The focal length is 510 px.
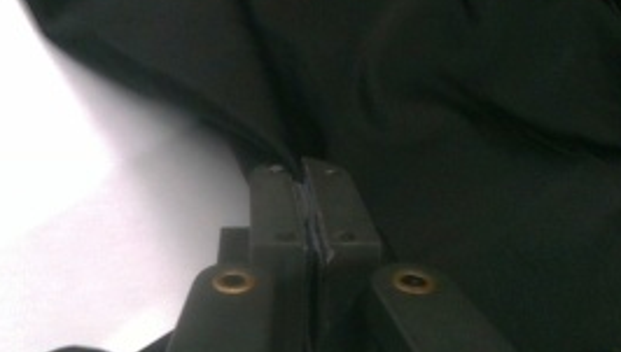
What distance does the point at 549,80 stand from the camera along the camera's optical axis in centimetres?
22.1

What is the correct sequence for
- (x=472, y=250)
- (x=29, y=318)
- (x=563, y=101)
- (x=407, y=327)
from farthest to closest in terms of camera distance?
(x=563, y=101), (x=472, y=250), (x=29, y=318), (x=407, y=327)

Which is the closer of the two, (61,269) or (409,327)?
(409,327)

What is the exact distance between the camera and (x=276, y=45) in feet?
0.582

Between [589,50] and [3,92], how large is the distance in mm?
233

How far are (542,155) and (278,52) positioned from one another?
0.108 meters

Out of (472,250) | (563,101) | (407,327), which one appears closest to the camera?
(407,327)

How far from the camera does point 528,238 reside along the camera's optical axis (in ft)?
0.601

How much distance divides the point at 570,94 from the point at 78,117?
191 mm

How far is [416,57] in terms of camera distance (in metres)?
0.200

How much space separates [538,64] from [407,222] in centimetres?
10.3

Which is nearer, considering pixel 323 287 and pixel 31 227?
pixel 323 287

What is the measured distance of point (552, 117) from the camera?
212mm

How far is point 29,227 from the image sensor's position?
124 millimetres

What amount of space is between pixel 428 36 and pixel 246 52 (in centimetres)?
8.2

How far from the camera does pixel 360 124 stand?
178mm

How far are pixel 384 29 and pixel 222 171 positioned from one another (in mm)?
94

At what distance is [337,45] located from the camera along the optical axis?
0.188 m

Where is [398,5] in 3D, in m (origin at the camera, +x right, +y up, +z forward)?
(0.034, 0.068, 0.206)

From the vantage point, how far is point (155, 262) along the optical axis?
13.3cm

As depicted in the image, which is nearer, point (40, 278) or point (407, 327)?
point (407, 327)

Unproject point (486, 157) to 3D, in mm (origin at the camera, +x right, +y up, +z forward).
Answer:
(63, 7, 194)

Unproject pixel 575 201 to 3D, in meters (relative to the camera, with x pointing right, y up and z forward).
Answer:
(0.095, -0.009, 0.197)
